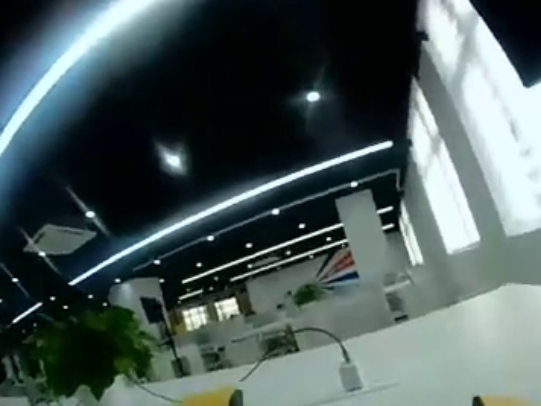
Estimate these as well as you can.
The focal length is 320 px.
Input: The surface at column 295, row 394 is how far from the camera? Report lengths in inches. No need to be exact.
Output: The surface at column 295, row 394 sits about 23 in away.
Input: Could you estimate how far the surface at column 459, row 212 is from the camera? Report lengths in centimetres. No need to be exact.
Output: Looks like 275 cm.
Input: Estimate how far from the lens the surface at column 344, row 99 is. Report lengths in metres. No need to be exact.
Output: 3.21 m or so.
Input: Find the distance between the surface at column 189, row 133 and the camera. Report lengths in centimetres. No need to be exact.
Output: Around 319 cm.
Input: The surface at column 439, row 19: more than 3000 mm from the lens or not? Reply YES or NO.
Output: NO
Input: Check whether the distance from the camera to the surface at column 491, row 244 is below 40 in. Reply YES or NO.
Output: NO
